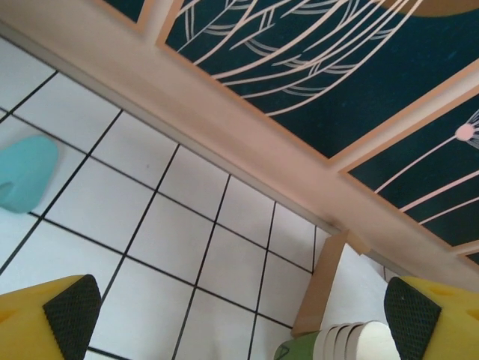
What's the left-right separation from the fingertips to the teal plastic trowel? I need it in inches. Just the number. Count left as positive.

9.4

